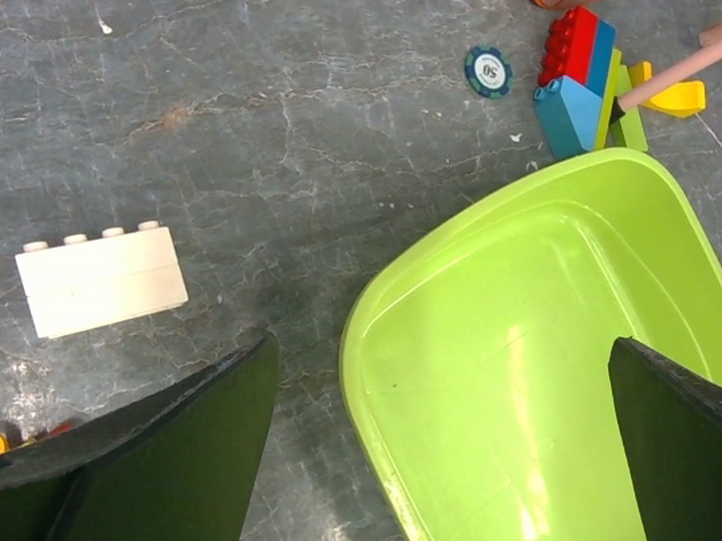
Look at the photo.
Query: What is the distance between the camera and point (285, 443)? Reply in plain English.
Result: I'd estimate 13.3 inches.
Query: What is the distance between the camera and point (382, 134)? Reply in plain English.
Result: I'd estimate 15.1 inches.
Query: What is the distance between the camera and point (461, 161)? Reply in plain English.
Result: I'd estimate 15.9 inches.
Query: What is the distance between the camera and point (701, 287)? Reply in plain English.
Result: I'd estimate 15.1 inches.
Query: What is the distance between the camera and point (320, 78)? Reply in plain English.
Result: I'd estimate 14.8 inches.
